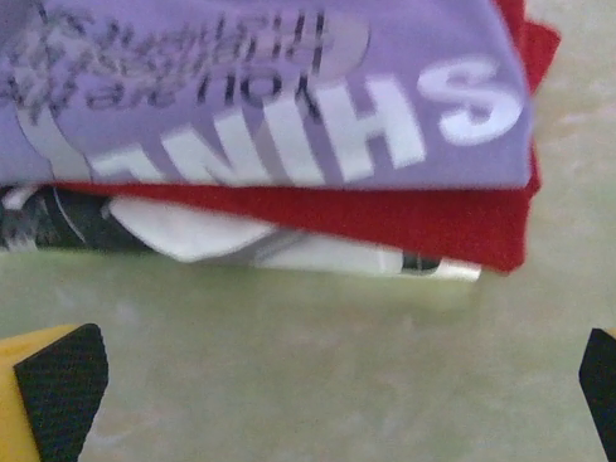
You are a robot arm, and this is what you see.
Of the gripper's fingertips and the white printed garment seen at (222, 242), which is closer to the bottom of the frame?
the gripper's fingertips
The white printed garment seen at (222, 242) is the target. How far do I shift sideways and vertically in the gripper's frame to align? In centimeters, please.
left: 4.8 centimeters / down: 5.0 centimeters
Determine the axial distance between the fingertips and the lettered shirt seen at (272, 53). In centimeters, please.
approx. 10.0 centimeters
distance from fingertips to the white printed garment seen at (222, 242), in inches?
approx. 4.4 inches
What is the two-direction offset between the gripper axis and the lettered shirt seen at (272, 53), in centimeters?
left: 2.5 centimeters / up: 2.3 centimeters
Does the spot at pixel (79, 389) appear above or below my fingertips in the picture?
below
